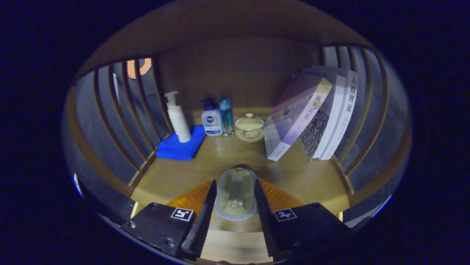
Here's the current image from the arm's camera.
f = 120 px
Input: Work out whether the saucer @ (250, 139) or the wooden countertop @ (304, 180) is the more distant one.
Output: I'd go with the saucer.
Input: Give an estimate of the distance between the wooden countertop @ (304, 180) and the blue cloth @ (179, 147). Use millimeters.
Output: ~338 millimeters
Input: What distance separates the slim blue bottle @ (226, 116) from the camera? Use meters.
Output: About 0.339 meters.
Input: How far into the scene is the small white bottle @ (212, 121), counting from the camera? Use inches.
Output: Approximately 13.9 inches.
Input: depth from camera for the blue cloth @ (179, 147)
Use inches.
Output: About 12.3 inches.
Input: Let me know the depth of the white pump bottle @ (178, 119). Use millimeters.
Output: The white pump bottle @ (178, 119) sits about 323 millimeters away.
